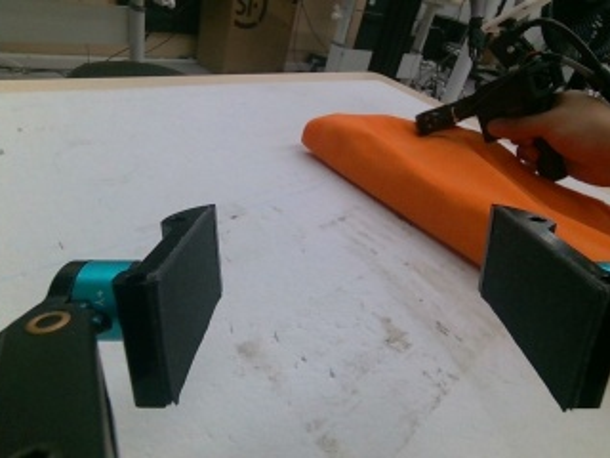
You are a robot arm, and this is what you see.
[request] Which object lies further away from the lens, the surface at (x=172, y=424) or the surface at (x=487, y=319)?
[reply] surface at (x=487, y=319)
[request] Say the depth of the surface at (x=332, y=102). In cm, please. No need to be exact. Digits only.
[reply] 50
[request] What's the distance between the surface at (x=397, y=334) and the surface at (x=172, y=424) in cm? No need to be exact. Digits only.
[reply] 11
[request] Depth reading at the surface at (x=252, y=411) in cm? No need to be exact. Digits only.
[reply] 16
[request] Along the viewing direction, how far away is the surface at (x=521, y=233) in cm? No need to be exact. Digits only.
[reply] 9
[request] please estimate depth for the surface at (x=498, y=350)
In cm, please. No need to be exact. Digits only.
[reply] 22
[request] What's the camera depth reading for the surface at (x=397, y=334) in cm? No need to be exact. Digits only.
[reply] 21
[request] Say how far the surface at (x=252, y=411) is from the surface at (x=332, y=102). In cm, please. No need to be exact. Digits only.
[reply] 41
